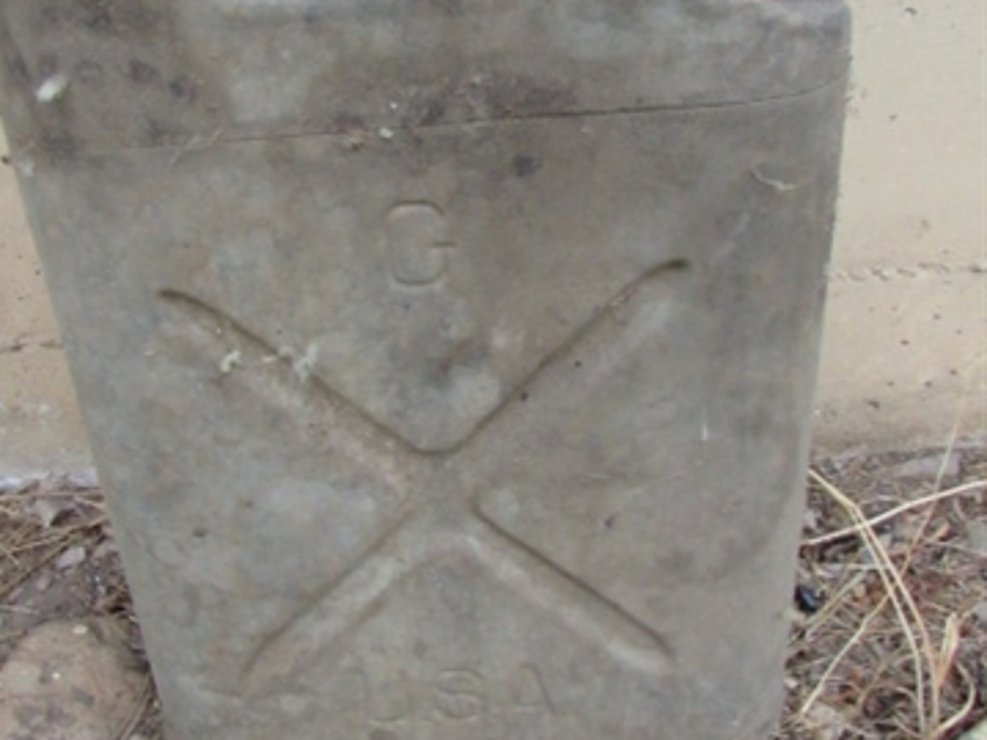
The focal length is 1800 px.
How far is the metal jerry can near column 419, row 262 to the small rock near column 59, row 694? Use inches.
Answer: 14.3 in
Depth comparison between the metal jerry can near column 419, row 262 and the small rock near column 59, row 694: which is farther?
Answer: the small rock
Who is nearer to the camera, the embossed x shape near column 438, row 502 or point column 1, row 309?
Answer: the embossed x shape near column 438, row 502
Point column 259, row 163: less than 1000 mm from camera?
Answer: yes
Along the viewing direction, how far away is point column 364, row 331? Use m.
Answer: 0.768 m
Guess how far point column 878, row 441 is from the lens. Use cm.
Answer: 112.4 cm
